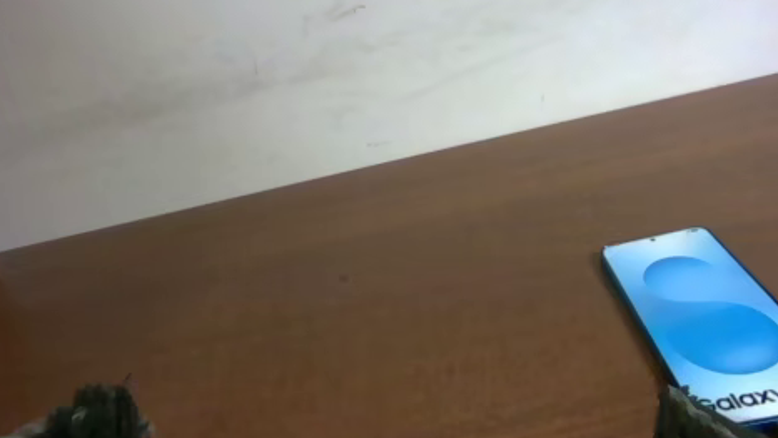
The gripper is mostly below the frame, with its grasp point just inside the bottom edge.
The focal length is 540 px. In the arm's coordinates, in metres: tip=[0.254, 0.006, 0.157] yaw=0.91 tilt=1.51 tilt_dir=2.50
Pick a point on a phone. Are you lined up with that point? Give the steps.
Phone: pixel (742, 356)
Where the gripper would land if lowered straight down: below the image
Error right in the image ≈ 0.140 m
Error up in the image ≈ 0.146 m
Image right, in the arm's axes = (cos(yaw), sin(yaw)) = (cos(0.91), sin(0.91)) = (0.614, 0.790)
Image up, in the arm's axes = (-sin(yaw), cos(yaw)) = (-0.790, 0.614)
Move = error right × image right + error up × image up = 0.140 × (0.614, 0.790) + 0.146 × (-0.790, 0.614) = (-0.029, 0.200) m
Target = tip + move = (0.254, 0.006) + (-0.029, 0.200) = (0.225, 0.206) m
Distance to move = √((-0.029)² + 0.200²) = 0.202 m
Lined up (within 0.02 m)? 0.202 ≥ 0.02, so no
